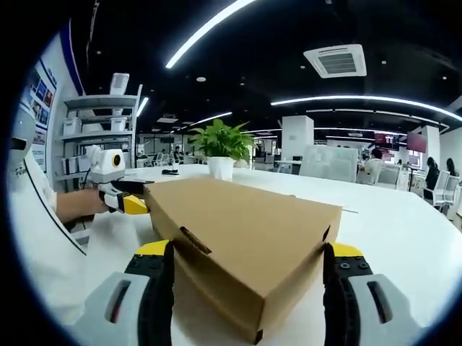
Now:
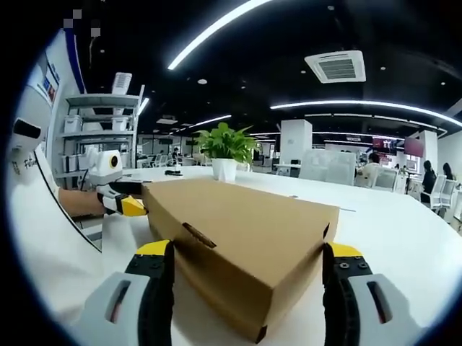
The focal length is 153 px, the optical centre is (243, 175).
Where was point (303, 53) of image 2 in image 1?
[302, 48]
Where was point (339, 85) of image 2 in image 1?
[340, 80]
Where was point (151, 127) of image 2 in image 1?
[151, 126]
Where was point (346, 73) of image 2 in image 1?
[347, 67]
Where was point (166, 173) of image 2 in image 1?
[163, 172]
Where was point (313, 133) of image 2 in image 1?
[315, 129]
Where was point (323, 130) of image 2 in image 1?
[325, 126]
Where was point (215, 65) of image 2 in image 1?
[213, 63]
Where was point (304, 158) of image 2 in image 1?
[306, 155]
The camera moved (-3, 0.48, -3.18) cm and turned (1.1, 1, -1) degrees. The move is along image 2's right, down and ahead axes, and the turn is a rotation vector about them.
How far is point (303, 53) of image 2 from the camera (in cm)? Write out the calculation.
In image 1: (302, 48)
Lens distortion: too large to triangulate
Estimated depth ≈ 172.4 cm
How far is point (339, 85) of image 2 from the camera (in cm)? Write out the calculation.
In image 1: (340, 80)
Lens distortion: too large to triangulate
Estimated depth ≈ 234.4 cm
